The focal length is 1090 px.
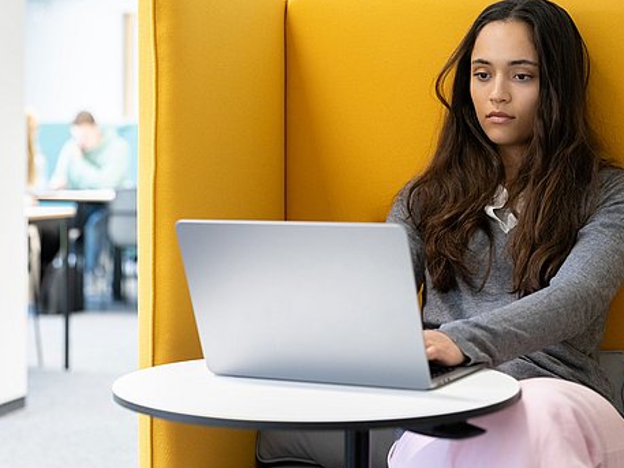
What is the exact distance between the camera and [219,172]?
6.35 feet

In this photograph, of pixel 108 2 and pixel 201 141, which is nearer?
pixel 201 141

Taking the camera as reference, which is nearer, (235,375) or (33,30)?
(235,375)

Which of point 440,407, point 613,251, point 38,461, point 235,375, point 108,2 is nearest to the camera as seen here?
point 440,407

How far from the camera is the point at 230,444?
1970mm

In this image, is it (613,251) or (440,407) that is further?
(613,251)

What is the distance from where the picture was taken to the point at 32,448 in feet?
12.2

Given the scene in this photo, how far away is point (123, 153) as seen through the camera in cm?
843

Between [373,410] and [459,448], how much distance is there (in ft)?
1.03

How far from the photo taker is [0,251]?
4.16 metres

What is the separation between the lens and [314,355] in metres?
1.34

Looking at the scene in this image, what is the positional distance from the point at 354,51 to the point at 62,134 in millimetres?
7673

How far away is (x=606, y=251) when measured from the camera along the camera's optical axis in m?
1.74

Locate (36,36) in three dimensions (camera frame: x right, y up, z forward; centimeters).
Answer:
(-308, 221, 1217)

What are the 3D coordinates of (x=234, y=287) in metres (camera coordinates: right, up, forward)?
(-0.10, -0.07, 1.35)

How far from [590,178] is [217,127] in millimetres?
658

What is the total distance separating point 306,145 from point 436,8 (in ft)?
1.24

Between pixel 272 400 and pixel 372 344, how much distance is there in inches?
5.3

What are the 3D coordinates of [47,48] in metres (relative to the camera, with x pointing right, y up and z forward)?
(-2.95, 2.07, 12.14)

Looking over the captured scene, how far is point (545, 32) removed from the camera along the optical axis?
189 cm

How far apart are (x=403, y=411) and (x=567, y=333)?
527mm

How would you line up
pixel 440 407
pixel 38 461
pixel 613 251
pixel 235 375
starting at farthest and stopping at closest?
pixel 38 461
pixel 613 251
pixel 235 375
pixel 440 407

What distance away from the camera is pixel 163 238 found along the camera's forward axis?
1.81 metres
